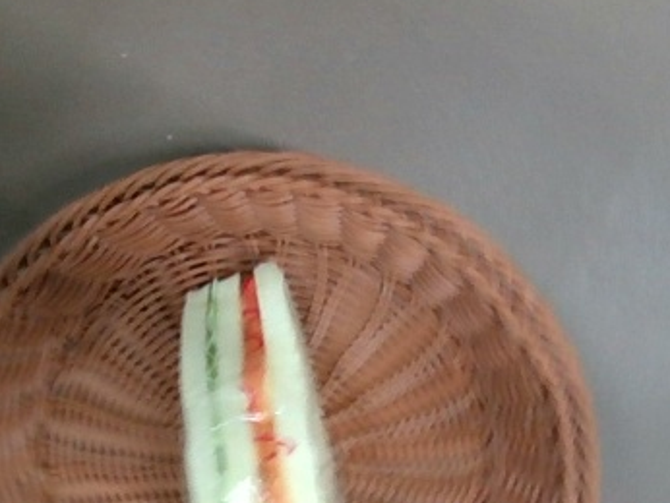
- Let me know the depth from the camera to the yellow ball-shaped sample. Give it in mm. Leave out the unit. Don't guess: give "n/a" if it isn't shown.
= n/a
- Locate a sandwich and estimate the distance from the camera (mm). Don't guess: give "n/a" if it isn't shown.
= (262, 467), 277 mm
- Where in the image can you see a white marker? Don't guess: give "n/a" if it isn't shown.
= n/a
